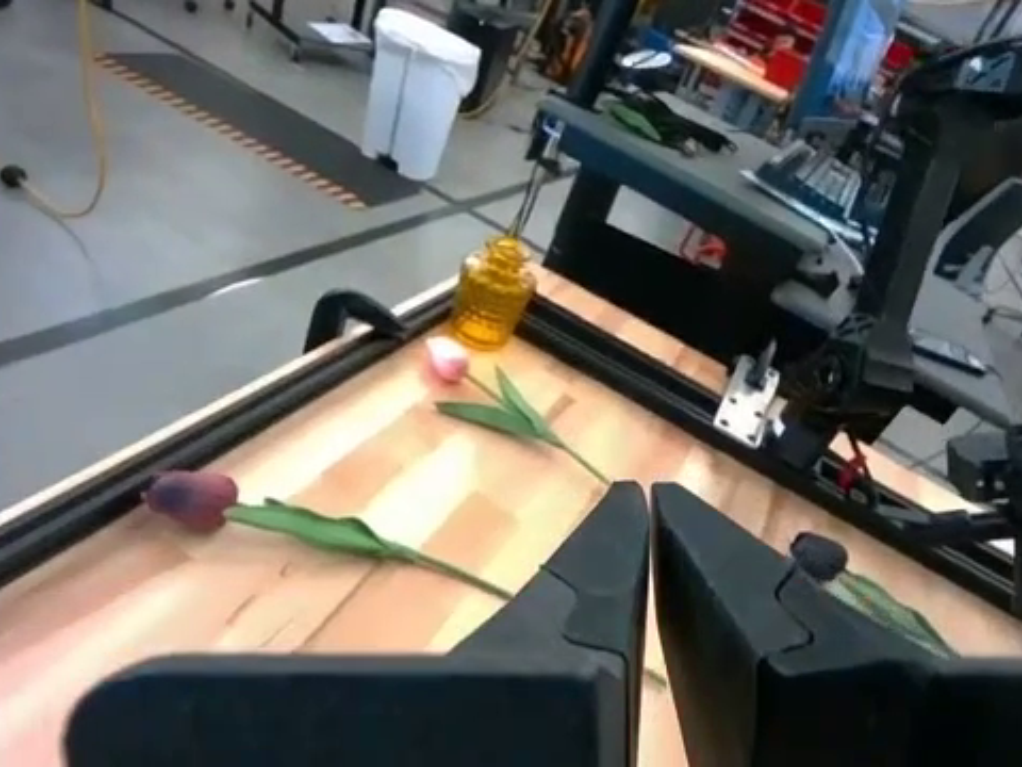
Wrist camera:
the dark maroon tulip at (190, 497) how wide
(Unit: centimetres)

About 3.8 centimetres.

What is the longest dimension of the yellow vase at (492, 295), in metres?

Around 0.113 metres long.

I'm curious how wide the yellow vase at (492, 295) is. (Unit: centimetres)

Just about 6.7 centimetres.

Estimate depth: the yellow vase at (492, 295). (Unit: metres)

Its depth is about 0.655 metres.

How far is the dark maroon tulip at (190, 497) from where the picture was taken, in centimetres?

It's 38.1 centimetres away.

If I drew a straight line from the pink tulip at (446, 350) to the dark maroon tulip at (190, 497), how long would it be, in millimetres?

~256 millimetres

